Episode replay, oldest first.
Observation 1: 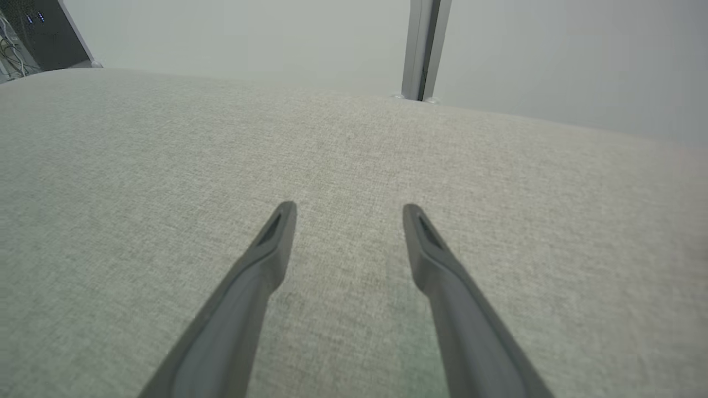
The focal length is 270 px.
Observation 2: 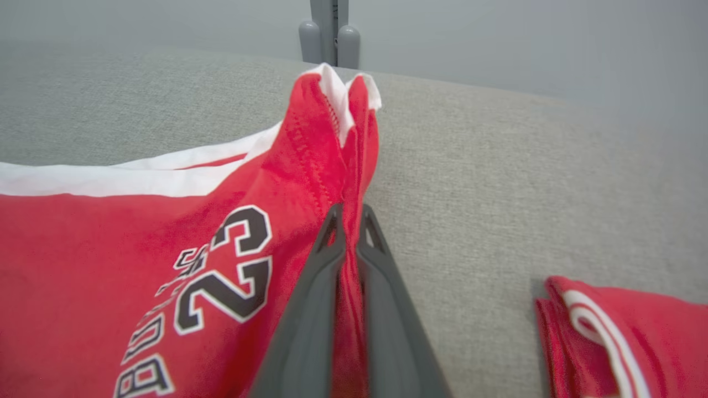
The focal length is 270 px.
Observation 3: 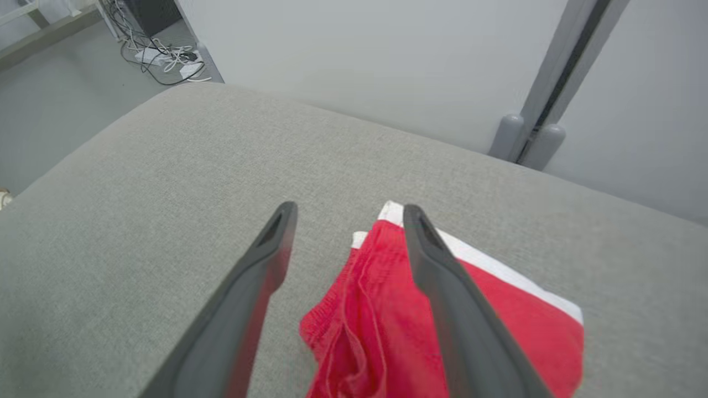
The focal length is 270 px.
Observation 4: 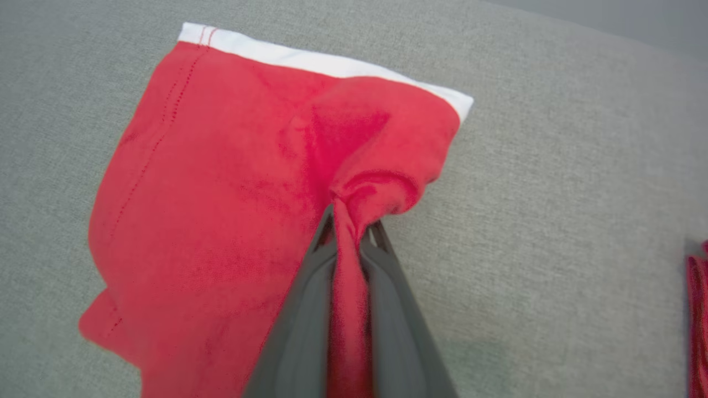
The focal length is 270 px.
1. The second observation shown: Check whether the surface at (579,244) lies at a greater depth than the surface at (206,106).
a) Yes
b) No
b)
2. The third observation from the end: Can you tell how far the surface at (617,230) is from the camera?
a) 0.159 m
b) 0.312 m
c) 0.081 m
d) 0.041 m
a)
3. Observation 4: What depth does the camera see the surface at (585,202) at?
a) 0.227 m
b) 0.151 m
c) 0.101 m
b)
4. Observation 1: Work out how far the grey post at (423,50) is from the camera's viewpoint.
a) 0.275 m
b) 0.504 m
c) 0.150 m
b)
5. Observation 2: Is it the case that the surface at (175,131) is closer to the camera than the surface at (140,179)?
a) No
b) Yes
a)
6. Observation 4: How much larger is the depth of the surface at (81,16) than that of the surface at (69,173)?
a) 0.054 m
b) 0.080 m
a)
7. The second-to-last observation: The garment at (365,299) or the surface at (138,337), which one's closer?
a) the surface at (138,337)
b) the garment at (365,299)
b)
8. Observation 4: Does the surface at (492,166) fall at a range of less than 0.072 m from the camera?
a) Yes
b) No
b)
